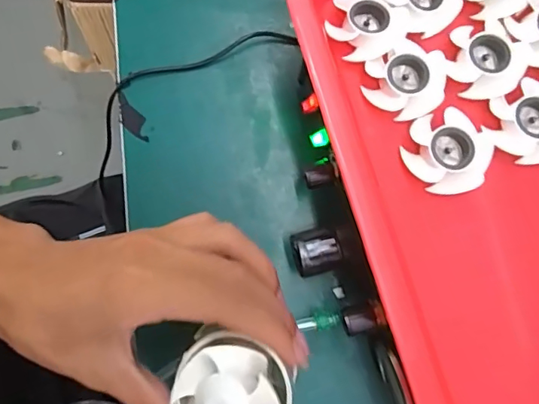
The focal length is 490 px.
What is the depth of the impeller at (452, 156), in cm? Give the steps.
Endpoints: (414, 120), (479, 186)
Physical size ≈ 5.0 cm
Size in the image = √((479 - 414)² + (186 - 120)²) = 93 px
Depth = focal length · physical size / size in the image = 490 · 5.0 / 93 = 26.3 cm
